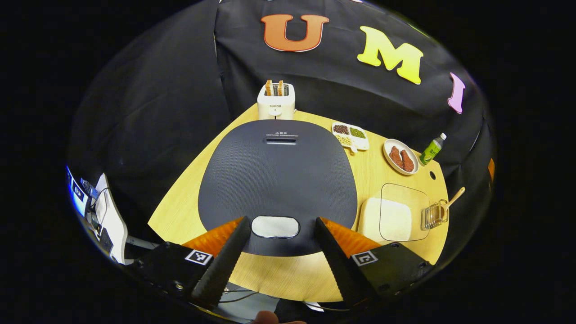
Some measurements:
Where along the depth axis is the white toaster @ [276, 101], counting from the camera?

The camera is 36.4 cm from the white toaster @ [276, 101].

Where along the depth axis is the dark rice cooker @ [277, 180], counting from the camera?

The camera is 17.3 cm from the dark rice cooker @ [277, 180].

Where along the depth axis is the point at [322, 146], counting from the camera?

The camera is 20.5 cm from the point at [322, 146].

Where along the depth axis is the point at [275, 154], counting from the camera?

The camera is 19.3 cm from the point at [275, 154].

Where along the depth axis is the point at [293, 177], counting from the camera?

The camera is 17.5 cm from the point at [293, 177].

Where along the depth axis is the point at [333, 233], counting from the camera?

The camera is 11.1 cm from the point at [333, 233].

